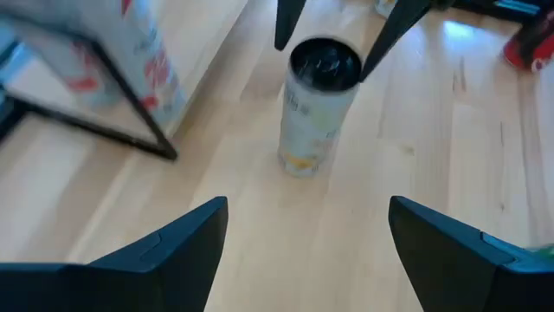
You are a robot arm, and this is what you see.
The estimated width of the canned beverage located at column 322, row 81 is 5 cm.
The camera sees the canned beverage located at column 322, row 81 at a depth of 20 cm.
